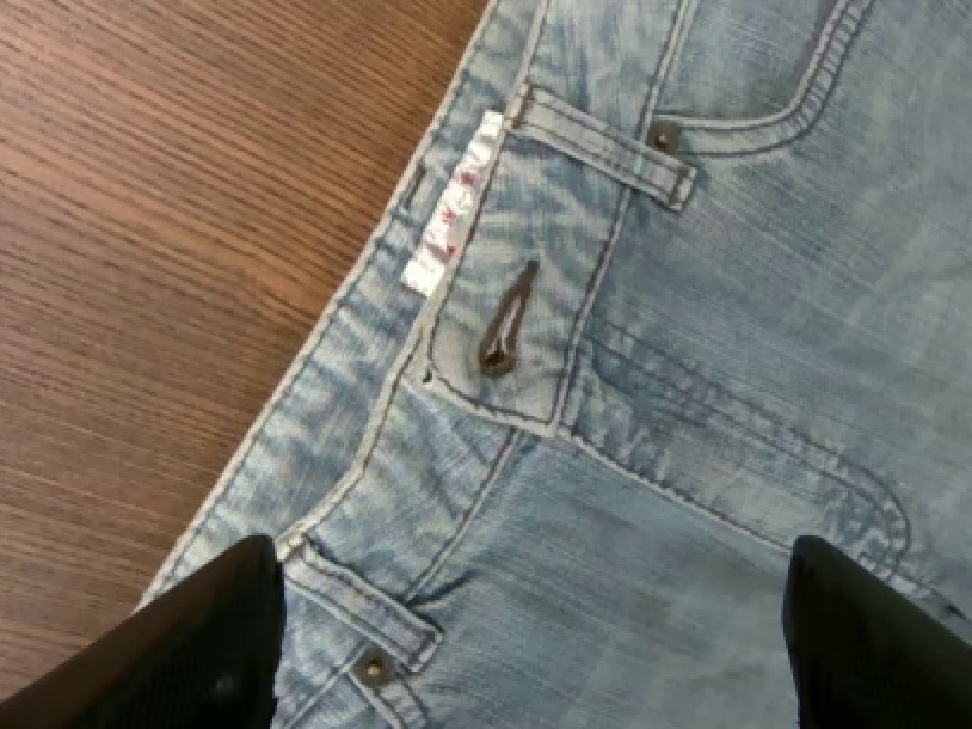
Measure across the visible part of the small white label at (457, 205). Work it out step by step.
True span ≈ 5.1 cm
Endpoints: (416, 291), (501, 115)
Apparent span = sqrt((501 - 416)^2 + (291 - 115)^2) = 195 px
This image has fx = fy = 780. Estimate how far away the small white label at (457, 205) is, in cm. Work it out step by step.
Depth = focal length * true span / apparent span = 780 * 5.1 / 195 = 20.4 cm
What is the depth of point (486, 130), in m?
0.20
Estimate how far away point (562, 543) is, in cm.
22.1
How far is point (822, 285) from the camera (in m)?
0.23
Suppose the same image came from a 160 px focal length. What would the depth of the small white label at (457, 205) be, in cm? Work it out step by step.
Depth = focal length * true span / apparent span = 160 * 5.1 / 195 = 4.2 cm
